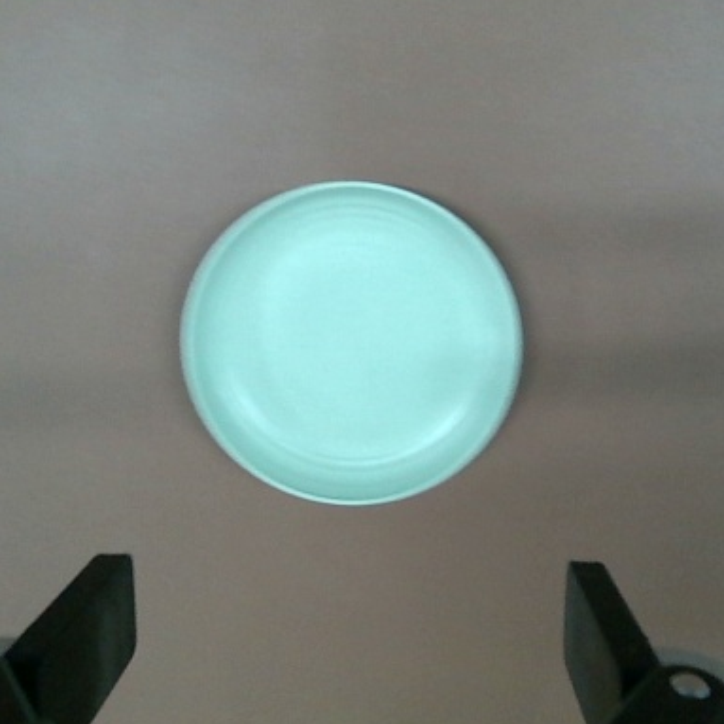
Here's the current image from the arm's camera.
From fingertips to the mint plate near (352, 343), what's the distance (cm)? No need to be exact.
Right now, the mint plate near (352, 343) is 30 centimetres from the gripper tips.

